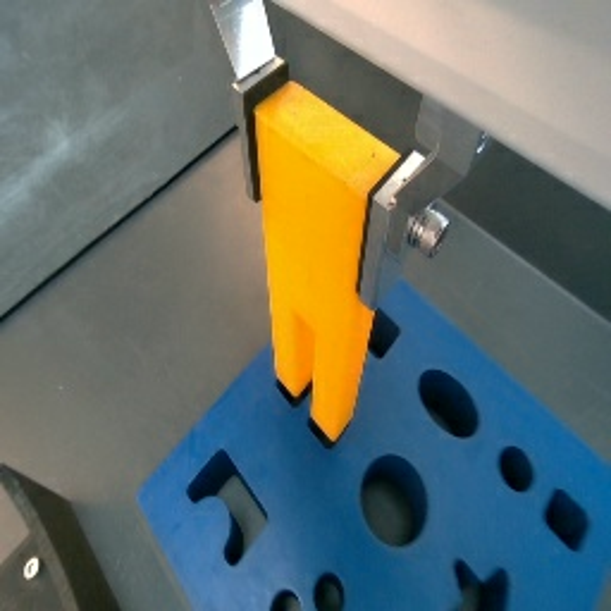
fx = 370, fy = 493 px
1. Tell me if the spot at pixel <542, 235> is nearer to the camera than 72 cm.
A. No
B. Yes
B. Yes
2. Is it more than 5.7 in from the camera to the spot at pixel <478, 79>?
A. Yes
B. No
B. No
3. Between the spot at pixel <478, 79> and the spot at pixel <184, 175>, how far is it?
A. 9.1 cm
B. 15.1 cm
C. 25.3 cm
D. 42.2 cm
D. 42.2 cm
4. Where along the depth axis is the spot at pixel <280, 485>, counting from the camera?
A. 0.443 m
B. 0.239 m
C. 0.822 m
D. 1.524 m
B. 0.239 m
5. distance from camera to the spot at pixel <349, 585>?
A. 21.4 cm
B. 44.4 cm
A. 21.4 cm
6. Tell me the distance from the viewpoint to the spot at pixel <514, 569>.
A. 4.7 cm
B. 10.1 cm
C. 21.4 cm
C. 21.4 cm
